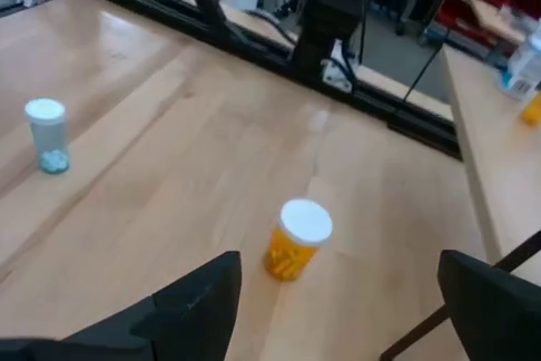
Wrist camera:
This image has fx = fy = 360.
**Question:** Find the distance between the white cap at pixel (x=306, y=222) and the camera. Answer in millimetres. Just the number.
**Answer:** 290

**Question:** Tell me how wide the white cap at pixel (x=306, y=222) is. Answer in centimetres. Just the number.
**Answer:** 4.5

